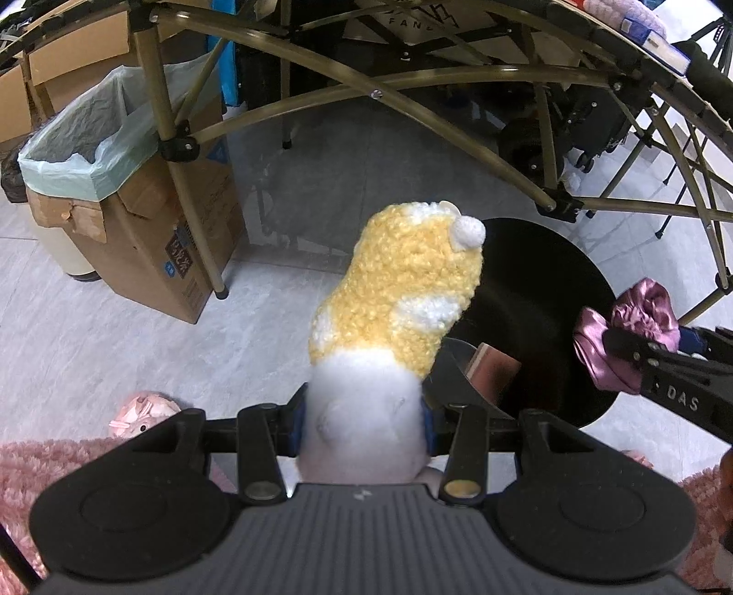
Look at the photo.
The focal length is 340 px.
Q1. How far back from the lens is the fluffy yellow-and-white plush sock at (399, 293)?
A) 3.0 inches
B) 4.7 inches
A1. B

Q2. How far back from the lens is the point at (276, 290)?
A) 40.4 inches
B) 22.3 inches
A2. B

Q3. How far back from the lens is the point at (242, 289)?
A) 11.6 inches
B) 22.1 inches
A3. B

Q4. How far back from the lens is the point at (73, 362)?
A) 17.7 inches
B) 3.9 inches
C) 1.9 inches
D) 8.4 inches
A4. A

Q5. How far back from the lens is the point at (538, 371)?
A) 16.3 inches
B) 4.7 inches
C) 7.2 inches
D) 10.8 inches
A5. A

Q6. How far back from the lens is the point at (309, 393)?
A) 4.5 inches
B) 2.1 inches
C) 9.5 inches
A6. A

